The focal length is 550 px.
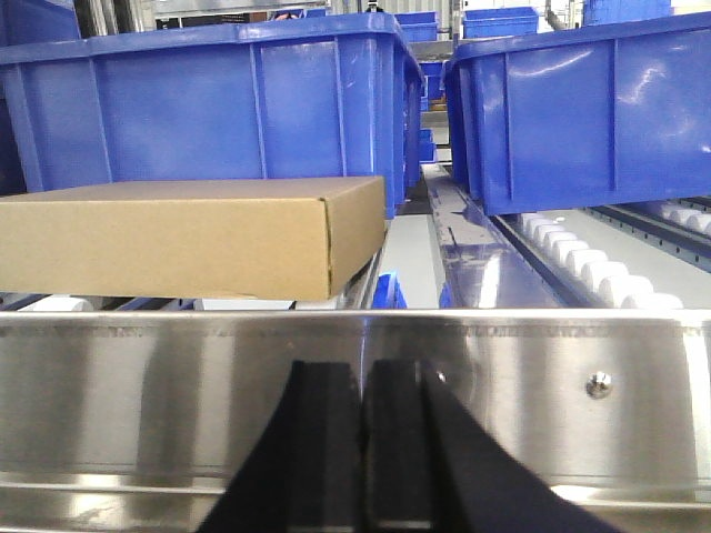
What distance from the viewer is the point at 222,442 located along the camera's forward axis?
214 millimetres

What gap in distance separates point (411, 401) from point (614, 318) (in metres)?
0.13

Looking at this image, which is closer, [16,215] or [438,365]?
[438,365]

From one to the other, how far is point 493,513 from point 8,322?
218 mm

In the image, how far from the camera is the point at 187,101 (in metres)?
0.46

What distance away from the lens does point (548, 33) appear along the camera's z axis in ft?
1.73

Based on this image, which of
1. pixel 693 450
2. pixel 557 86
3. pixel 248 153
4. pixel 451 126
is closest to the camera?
pixel 693 450

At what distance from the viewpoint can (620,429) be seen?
0.644 ft

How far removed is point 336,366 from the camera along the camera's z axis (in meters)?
0.11

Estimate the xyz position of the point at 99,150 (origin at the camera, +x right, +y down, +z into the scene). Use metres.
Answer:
(-0.225, -0.085, 0.483)

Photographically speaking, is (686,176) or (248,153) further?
(686,176)

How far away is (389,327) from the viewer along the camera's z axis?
20.2cm

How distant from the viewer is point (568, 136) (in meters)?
0.56

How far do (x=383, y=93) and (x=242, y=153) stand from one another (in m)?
0.13

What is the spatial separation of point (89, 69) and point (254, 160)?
0.511 feet

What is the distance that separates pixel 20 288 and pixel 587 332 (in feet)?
1.06

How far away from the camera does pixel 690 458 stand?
0.20 meters

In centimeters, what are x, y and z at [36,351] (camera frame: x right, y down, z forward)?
(-12.6, 4.1, 21.7)

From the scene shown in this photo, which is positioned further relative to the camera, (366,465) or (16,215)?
(16,215)

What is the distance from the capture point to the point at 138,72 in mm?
458

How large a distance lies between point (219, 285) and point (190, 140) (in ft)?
0.69

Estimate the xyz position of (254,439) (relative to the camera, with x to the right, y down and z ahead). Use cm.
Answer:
(-4.0, 7.5, 21.4)

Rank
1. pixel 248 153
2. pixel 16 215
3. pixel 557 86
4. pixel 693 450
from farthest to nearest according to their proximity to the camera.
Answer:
pixel 557 86
pixel 248 153
pixel 16 215
pixel 693 450
